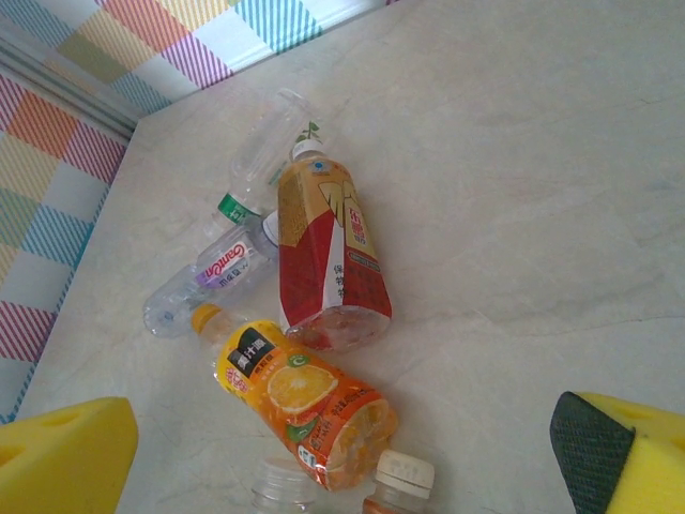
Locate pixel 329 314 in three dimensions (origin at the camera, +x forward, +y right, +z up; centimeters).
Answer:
(26.5, -0.5, -3.5)

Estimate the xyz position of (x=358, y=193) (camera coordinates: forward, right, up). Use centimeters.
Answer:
(37.3, 1.8, 5.8)

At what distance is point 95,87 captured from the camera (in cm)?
73.4

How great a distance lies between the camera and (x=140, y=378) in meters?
0.474

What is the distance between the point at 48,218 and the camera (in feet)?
2.413

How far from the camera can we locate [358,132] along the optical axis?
0.403 m

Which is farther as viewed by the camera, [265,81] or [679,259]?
[265,81]

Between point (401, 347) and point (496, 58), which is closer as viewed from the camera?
point (401, 347)

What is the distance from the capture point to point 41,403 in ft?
1.992

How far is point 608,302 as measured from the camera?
228 millimetres

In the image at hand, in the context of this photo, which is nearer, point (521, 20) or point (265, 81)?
point (521, 20)

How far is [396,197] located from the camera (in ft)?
1.131

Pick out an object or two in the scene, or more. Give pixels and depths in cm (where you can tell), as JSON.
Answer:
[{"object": "red-and-yellow bottle", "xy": [326, 258], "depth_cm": 27.7}, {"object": "pink-labelled clear bottle", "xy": [215, 273]}, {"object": "orange juice bottle", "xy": [305, 402], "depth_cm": 25.1}]

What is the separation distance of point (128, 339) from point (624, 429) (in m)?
0.549

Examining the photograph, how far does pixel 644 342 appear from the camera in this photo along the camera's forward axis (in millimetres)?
212

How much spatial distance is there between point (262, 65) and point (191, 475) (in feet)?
1.643

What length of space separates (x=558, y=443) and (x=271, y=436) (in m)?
0.280

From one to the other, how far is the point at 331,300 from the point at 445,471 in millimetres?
121
